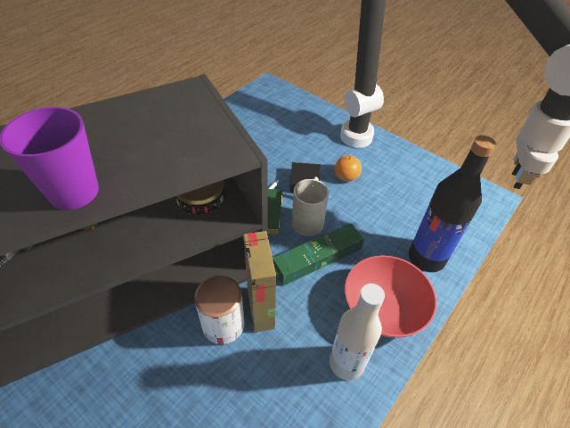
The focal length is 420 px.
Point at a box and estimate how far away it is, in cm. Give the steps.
Location: (317, 253)
Endpoints: (312, 240), (324, 265)
Size in the image = √((324 - 312)² + (265 - 240)²) = 28 px
Physical size ≈ 5.5 cm
Distance from the camera = focal length × physical size / size in the image = 420 × 5.5 / 28 = 82.5 cm
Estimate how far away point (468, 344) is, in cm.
167.2
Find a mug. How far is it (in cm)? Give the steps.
Location: (309, 213)
Endpoints: (308, 236), (311, 180)
Size in the image = √((311 - 308)² + (236 - 180)²) = 56 px
Physical size ≈ 11.6 cm
Distance from the camera = focal length × physical size / size in the image = 420 × 11.6 / 56 = 87.0 cm
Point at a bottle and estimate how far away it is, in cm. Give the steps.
Location: (357, 334)
Endpoints: (338, 325), (378, 337)
Size in the image = √((378 - 338)² + (337 - 325)²) = 42 px
Physical size ≈ 5.7 cm
Distance from the camera = focal length × physical size / size in the image = 420 × 5.7 / 42 = 57.0 cm
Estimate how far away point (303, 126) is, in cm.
111.9
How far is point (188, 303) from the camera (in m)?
0.77
